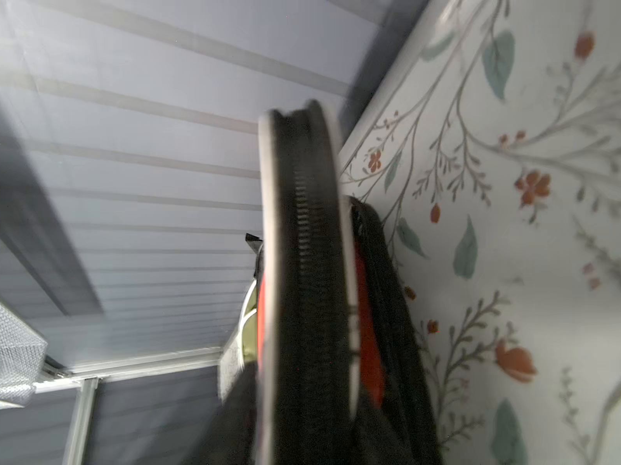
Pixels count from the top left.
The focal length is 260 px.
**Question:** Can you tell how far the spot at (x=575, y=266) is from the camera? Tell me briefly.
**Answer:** Looks like 104 mm.

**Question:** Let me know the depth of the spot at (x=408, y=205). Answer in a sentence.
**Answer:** Its depth is about 179 mm.

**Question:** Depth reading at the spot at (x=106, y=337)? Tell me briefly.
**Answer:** 622 mm.

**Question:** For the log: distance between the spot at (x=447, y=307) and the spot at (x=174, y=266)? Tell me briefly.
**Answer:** roughly 403 mm

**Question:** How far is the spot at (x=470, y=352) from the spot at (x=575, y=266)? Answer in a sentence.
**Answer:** My estimate is 60 mm.

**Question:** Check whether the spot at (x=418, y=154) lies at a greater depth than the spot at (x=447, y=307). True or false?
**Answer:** True

